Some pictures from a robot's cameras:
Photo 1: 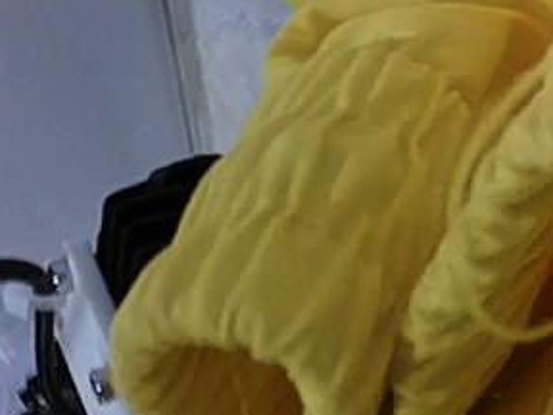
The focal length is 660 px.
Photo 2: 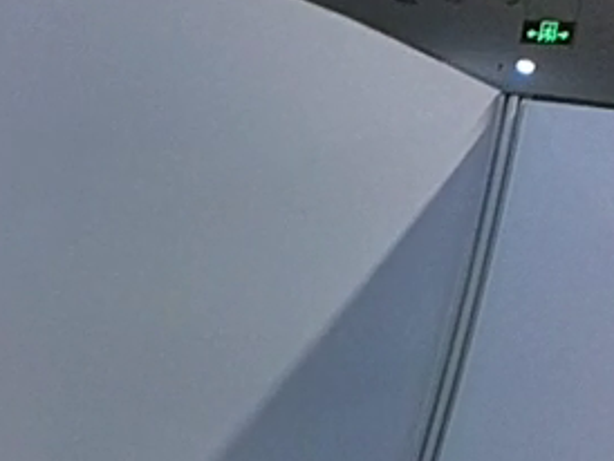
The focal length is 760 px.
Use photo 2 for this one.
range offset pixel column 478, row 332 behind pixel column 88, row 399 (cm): 36.7
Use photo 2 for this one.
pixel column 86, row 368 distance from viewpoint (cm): 73.9
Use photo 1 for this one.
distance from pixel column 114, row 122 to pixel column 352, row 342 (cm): 25.5
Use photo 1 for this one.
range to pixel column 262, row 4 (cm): 23.9
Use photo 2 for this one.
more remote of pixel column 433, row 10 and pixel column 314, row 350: pixel column 433, row 10
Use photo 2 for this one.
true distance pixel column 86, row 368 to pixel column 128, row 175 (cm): 19.9
